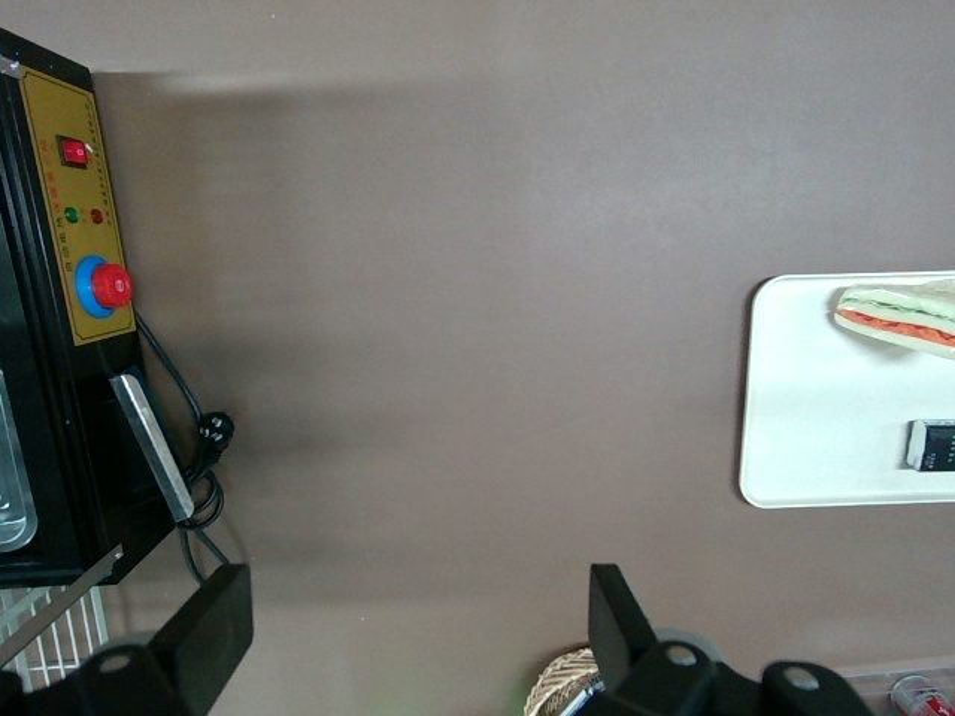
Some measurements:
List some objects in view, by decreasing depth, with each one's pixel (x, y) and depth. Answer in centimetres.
1. white tray: [830, 409]; 62.0 cm
2. black power cord: [215, 431]; 59.0 cm
3. sandwich: [913, 316]; 51.8 cm
4. white wire rack: [51, 598]; 47.2 cm

